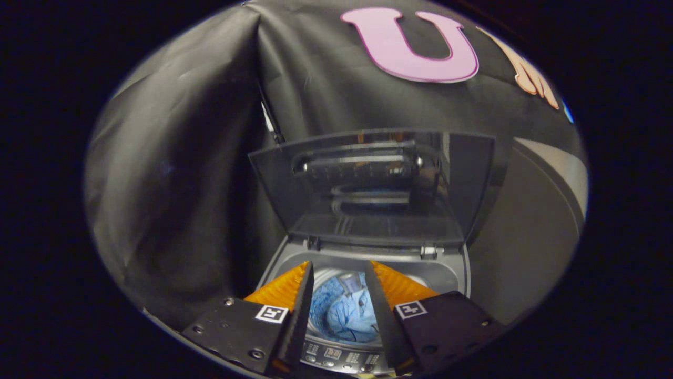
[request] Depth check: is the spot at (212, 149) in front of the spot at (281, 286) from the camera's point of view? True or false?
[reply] false
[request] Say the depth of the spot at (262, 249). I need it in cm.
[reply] 46.8
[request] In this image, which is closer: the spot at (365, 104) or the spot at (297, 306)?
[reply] spot at (297, 306)
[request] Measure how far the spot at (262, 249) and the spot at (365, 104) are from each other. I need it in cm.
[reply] 53.5
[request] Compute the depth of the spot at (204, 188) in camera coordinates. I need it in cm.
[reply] 30.2
